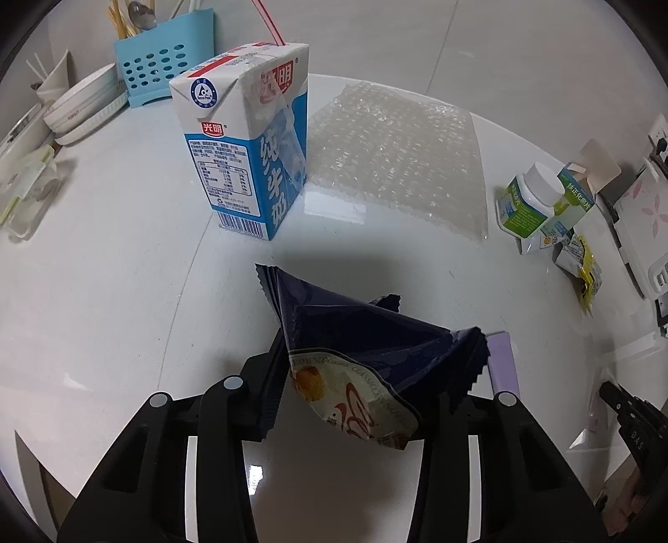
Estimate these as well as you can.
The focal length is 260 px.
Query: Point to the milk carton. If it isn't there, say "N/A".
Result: [246, 146]
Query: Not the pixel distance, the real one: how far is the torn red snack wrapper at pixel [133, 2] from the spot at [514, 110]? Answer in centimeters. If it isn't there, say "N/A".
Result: N/A
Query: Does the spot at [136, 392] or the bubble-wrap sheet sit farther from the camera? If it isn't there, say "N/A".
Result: bubble-wrap sheet
